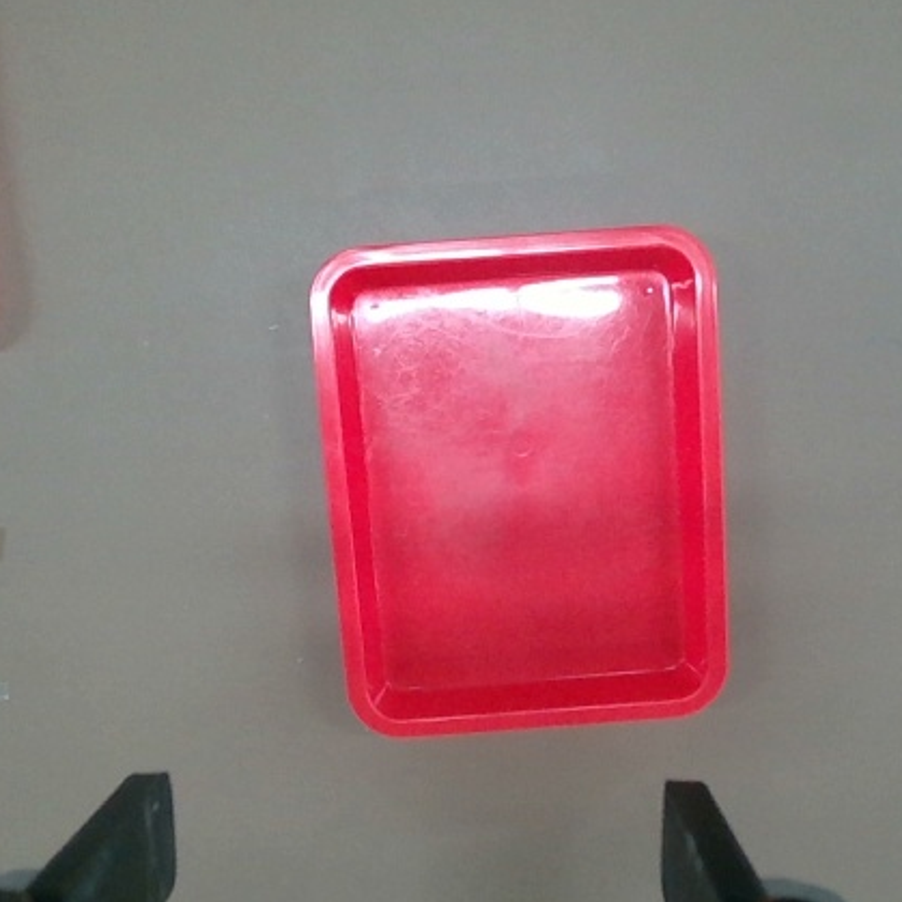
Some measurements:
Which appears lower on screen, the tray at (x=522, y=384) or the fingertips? The fingertips
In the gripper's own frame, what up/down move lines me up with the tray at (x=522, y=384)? 8.7 cm up
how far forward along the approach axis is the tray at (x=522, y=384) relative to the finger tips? ~42.2 cm
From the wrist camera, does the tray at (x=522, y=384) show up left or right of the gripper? Right
